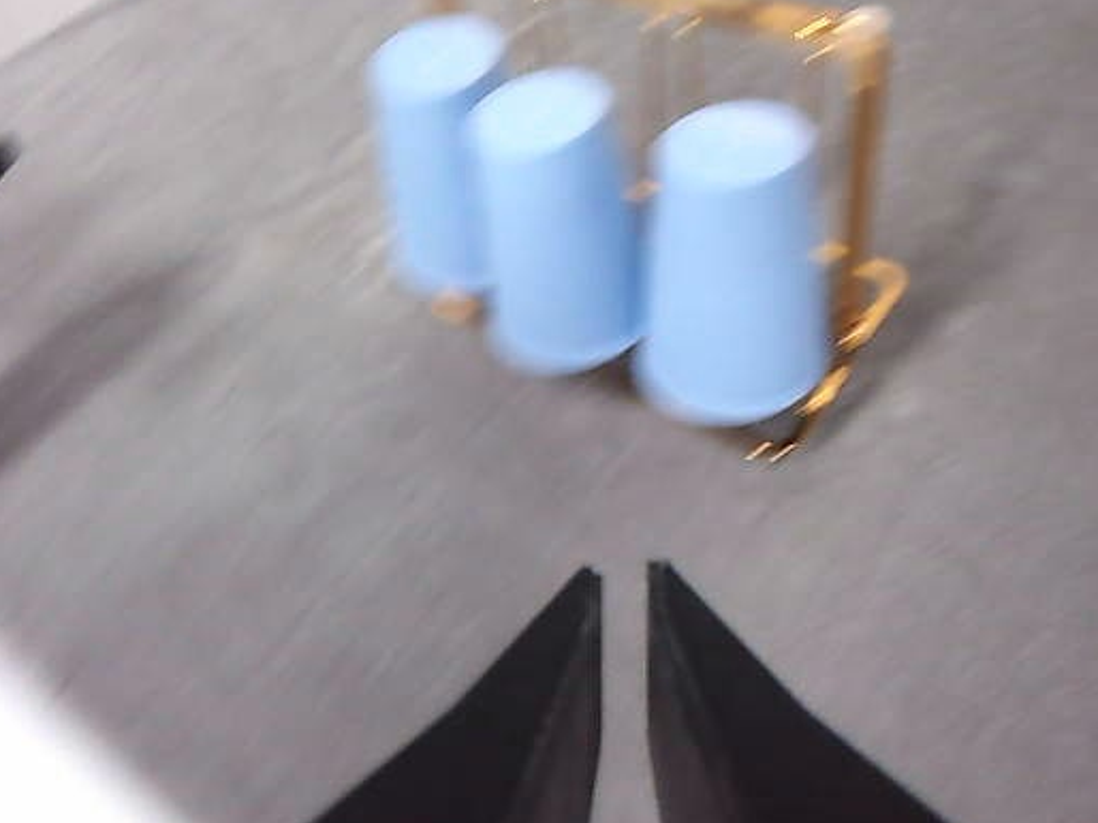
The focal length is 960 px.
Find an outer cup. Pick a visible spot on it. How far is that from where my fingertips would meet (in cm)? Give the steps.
Where the fingertips would meet: at (627, 598), depth ≈ 12.3 cm
Outer cup: at (738, 347), depth ≈ 37.3 cm
Forward = object depth - fingertip depth = 37.3 - 12.3 = 25.0 cm
Right of the fingertips ≈ 4.5 cm
Down from the fingertips ≈ -3.7 cm
Straight-line distance = sqrt(forward^2 + right^2 + down^2) = sqrt(25.0^2 + 4.5^2 + (-3.7)^2) = 25.7 cm
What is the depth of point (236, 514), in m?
0.471
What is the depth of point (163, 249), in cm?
61.9
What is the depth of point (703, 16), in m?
0.374
